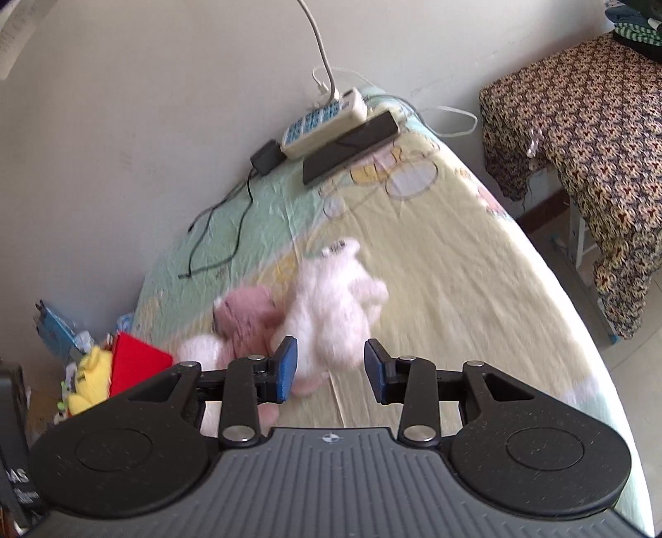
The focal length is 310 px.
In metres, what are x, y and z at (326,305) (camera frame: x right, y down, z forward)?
(-0.004, 0.025, 0.210)

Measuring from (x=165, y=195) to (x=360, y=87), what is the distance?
48.8 cm

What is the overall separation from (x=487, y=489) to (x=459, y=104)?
29.18 inches

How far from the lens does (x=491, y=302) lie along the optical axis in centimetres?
21.6

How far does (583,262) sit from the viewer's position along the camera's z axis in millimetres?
763

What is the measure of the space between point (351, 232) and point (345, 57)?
0.393 metres

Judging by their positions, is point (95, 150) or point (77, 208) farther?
point (77, 208)

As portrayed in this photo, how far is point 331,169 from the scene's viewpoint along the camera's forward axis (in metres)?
0.435

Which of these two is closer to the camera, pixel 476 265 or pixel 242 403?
pixel 242 403

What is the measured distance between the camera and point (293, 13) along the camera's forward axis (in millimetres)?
415

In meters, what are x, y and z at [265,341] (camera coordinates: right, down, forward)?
(-0.066, 0.070, 0.292)

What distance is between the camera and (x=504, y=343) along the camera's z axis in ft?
0.640

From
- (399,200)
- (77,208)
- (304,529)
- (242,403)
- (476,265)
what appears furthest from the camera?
(77,208)

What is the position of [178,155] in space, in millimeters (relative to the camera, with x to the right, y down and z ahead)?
(-328, -243, 572)

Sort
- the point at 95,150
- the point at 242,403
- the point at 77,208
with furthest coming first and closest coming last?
the point at 77,208
the point at 95,150
the point at 242,403

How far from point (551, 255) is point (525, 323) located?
3.060ft

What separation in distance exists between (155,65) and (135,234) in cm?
42.7

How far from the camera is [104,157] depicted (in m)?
0.519

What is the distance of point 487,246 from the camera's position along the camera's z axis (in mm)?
241

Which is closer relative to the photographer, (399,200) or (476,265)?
(476,265)

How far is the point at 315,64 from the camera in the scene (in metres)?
0.498

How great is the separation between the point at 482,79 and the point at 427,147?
0.413 m

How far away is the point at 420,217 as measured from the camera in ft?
0.992
